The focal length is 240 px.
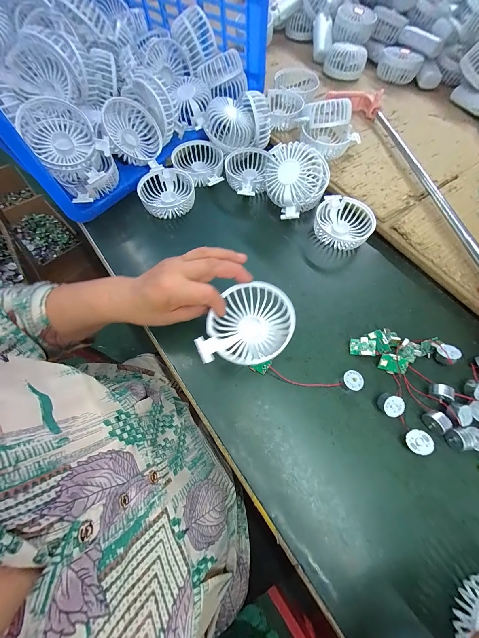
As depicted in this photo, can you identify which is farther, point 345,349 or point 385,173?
point 385,173

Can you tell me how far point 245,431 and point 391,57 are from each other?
821mm

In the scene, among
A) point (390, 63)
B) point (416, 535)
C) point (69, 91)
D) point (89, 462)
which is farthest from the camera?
point (390, 63)

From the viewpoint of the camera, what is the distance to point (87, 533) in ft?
0.590

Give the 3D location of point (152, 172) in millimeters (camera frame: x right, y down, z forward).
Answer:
(-144, -243, 400)

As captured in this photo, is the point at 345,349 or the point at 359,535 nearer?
the point at 359,535

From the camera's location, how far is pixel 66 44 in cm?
33.2

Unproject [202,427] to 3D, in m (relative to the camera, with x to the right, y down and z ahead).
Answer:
(-0.065, 0.195, 0.432)

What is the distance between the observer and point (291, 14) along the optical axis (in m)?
0.586

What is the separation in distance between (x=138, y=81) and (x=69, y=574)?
566mm

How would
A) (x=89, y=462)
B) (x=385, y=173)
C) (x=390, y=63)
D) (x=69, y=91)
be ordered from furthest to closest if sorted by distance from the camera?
(x=390, y=63) > (x=385, y=173) > (x=69, y=91) > (x=89, y=462)

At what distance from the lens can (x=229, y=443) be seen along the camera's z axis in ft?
0.890

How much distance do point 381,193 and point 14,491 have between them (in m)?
0.566

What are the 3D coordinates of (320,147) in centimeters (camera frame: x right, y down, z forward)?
(13.8, -29.1, 41.0)

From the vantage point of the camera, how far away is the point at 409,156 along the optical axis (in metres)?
0.445

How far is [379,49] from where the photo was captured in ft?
1.782

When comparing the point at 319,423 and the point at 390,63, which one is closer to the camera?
the point at 319,423

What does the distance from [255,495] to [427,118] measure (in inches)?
29.22

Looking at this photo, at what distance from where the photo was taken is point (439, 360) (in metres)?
0.310

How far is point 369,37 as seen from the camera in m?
0.540

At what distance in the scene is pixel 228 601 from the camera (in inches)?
14.22

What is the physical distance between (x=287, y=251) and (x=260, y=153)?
0.203 meters

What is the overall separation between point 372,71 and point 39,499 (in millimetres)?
926
